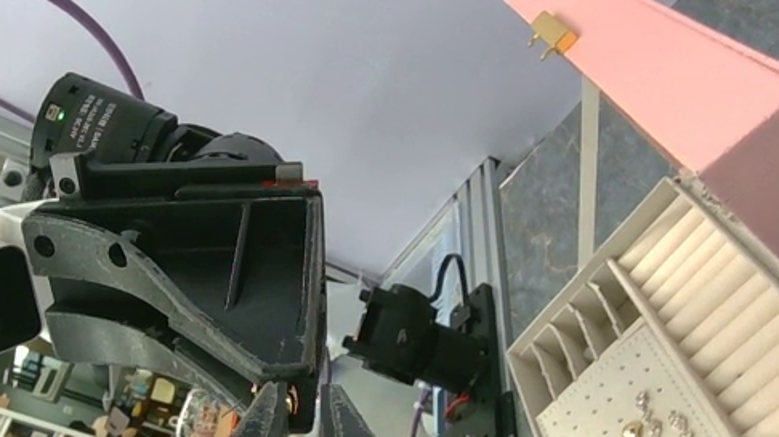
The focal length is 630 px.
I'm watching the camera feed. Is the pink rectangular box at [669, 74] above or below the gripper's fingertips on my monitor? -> The pink rectangular box at [669, 74] appears above the gripper's fingertips in the 2D image.
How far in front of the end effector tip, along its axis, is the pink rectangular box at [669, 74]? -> About 74 millimeters, forward only.
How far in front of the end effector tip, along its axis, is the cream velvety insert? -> About 126 millimeters, forward only.
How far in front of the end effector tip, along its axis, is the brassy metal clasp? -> About 142 millimeters, forward only.
